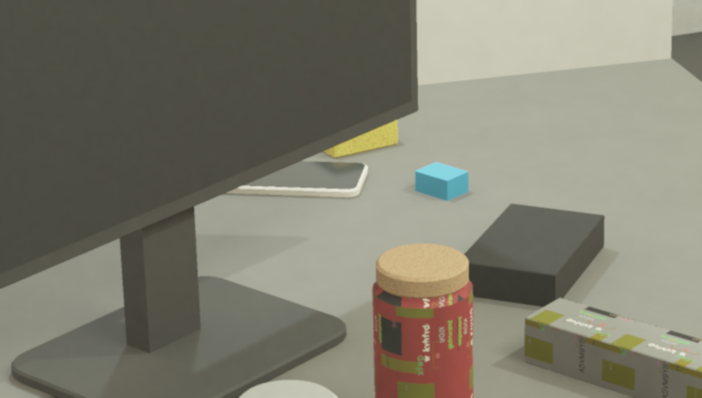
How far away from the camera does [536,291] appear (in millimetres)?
1800

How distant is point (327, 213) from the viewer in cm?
199.8

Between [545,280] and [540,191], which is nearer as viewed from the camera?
[545,280]

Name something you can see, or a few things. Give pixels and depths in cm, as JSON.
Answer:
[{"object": "jar", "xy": [423, 323], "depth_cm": 151.4}, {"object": "box", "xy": [534, 254], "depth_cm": 182.7}]

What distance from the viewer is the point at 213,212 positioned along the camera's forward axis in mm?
2006

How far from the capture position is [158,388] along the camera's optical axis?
166.3 cm

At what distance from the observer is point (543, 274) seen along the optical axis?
1792 millimetres

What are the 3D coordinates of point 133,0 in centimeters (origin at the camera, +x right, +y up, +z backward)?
(-15.3, 13.9, -160.8)

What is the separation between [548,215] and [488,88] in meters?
0.42

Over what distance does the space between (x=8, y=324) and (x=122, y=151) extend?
9.31 inches

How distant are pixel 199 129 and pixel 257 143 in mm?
67

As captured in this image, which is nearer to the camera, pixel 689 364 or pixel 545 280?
pixel 689 364

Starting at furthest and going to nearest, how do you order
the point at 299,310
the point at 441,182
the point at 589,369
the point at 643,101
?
1. the point at 643,101
2. the point at 441,182
3. the point at 299,310
4. the point at 589,369

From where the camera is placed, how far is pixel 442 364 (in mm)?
1528

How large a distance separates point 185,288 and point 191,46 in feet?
0.63

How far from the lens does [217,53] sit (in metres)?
1.69

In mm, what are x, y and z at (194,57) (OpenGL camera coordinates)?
(-114, 103, -1669)

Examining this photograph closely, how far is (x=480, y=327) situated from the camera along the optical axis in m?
1.77
